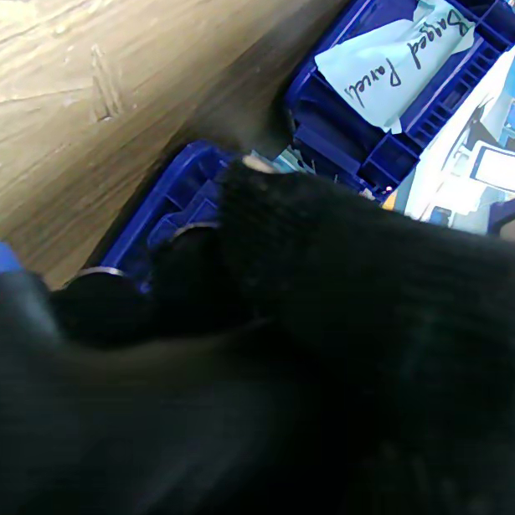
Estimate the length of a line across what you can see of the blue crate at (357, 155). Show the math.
Real span ~ 13.0 cm
Opposite edges: (338, 21), (452, 114)
Span in pixels = sqrt((452 - 338)**2 + (114 - 21)**2) = 147 px
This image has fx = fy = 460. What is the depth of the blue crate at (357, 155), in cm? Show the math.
Depth = focal length * real span / span in pixels = 460 * 13.0 / 147 = 40.7 cm
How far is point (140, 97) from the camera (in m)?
0.244
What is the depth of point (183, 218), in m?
0.301
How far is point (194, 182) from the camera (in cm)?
31.6
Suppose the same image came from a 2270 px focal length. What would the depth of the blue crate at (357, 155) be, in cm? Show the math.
Depth = focal length * real span / span in pixels = 2270 * 13.0 / 147 = 200.7 cm
